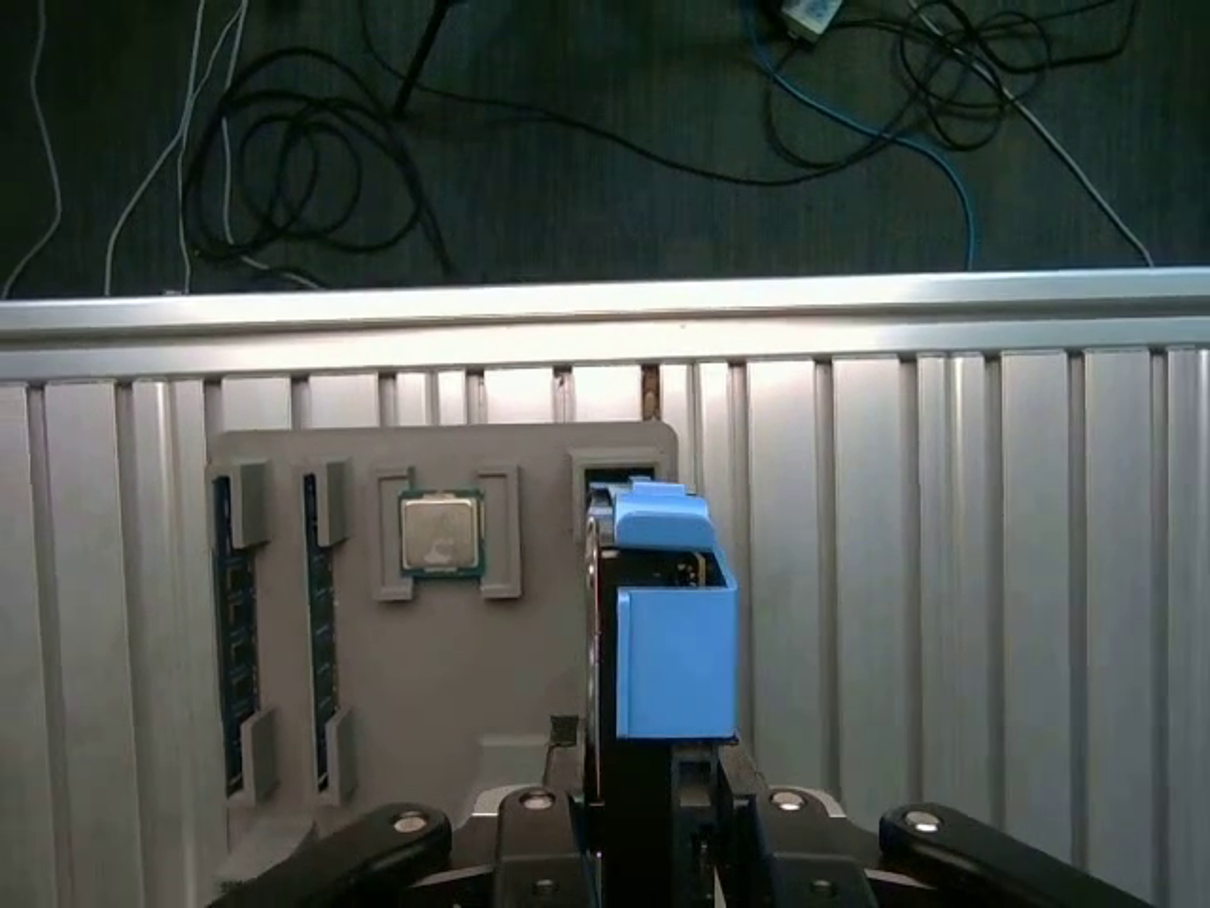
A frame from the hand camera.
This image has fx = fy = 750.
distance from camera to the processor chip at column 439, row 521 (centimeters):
32
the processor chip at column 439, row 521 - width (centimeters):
3
